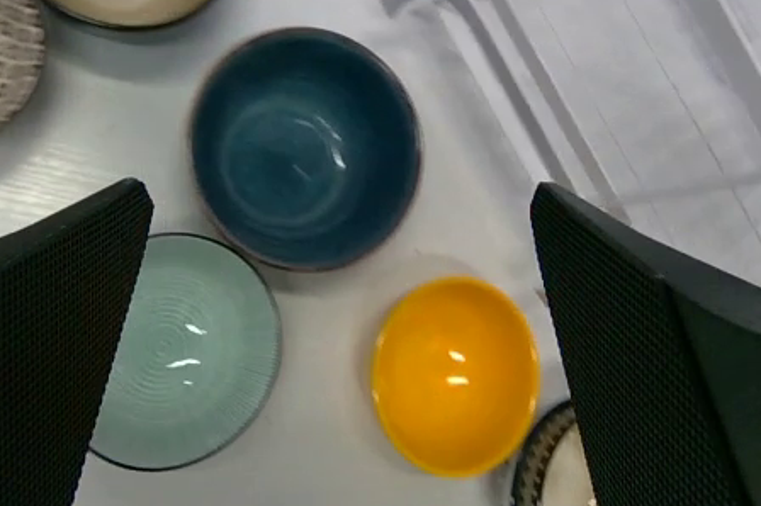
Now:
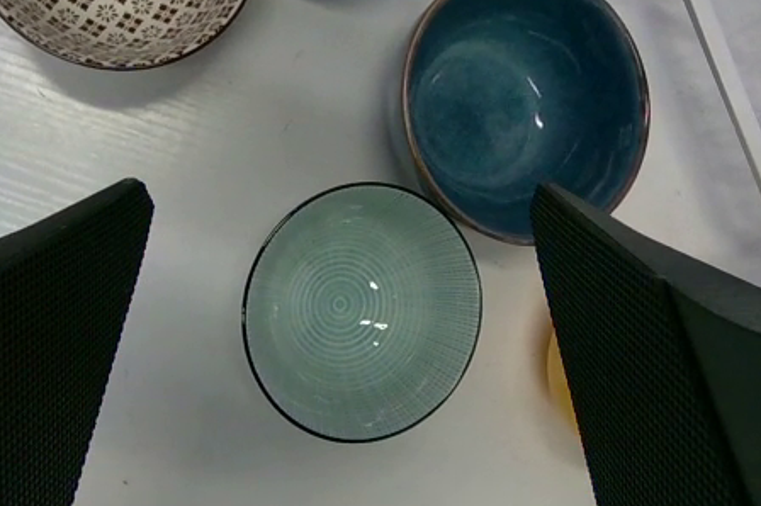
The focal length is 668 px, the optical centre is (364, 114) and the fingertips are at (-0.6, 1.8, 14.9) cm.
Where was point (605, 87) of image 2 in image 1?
[388, 126]
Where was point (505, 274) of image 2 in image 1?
[324, 301]
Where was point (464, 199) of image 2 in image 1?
[275, 239]
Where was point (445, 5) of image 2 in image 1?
[223, 72]
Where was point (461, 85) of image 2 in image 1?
[264, 139]
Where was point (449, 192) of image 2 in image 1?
[252, 236]
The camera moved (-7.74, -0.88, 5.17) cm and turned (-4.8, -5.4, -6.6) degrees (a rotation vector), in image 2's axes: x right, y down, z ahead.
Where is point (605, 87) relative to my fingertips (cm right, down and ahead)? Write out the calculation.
Match in image 1: (388, 126)
Lens distortion: small
Without the rotation = (388, 126) rotated by (4.8, 5.4, 6.6) degrees = (453, 76)
Disparity in x = 453 − 605 = -152 px
Pixels from centre = 453 − 364 = 89 px
Depth = (focal length × move right − pixels from centre × move ahead) / disparity = (668 × (-7.74) − 89 × 5.17) / (-152) = (-5170.32 − 460.13) / (-152) = -5630.45 / (-152) = 37.0 cm
Right of the camera = (x − centre x) × depth / focal length = (605 − 364) × 37.0 / 668 = 13.3 cm
Down from the camera = (y − centre y) × depth / focal length = (87 − 114) × 37.0 / 668 = -1.5 cm
From the fingertips = (right, down, depth) − fingertips = (13.3, -1.5, 37.0) − (-0.6, 1.8, 14.9) = (13.9, -3.3, 22.1) cm
Is that point where the fingertips would close? no
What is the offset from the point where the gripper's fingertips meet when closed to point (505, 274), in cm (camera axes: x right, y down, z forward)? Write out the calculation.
Match in image 1: (324, 301)
Lens distortion: small
Without the rotation = (324, 301) rotated by (4.8, 5.4, 6.6) degrees = (369, 239)
Disparity in x = 369 − 505 = -136 px
Pixels from centre = 369 − 364 = 5 px
Depth = (focal length × move right − pixels from centre × move ahead) / disparity = (668 × (-7.74) − 5 × 5.17) / (-136) = (-5170.32 − 25.85) / (-136) = -5196.17 / (-136) = 38.2 cm
Right of the camera = (x − centre x) × depth / focal length = (505 − 364) × 38.2 / 668 = 8.1 cm
Down from the camera = (y − centre y) × depth / focal length = (274 − 114) × 38.2 / 668 = 9.1 cm
From the fingertips = (right, down, depth) − fingertips = (8.1, 9.1, 38.2) − (-0.6, 1.8, 14.9) = (8.7, 7.3, 23.3) cm
Is that point where the fingertips would close? no
